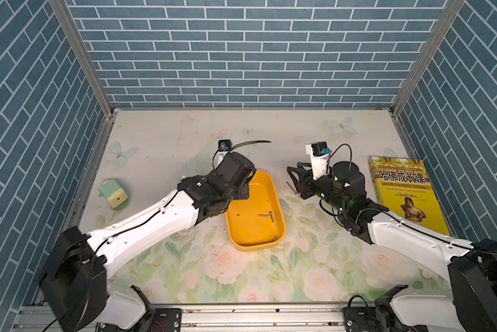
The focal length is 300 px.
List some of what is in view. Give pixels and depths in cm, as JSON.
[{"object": "small green white box", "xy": [111, 189], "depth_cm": 91.9}]
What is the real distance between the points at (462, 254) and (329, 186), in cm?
30.1
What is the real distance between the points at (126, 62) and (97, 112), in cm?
25.1
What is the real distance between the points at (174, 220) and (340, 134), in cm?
83.5
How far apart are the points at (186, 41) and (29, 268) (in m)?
0.804
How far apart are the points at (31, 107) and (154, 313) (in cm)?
61.5
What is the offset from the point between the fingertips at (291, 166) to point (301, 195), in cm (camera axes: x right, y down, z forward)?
1.2, 6.7, -8.6
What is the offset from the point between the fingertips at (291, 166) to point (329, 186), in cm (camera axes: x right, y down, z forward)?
7.1, 3.7, -12.4
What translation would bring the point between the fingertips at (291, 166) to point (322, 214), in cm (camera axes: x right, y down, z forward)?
11.0, 16.1, 8.9
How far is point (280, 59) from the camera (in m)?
1.090
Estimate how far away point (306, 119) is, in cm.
120.6
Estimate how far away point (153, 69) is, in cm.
112.4
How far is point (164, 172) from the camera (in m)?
1.049
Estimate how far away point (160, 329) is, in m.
0.740
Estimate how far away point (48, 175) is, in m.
0.886
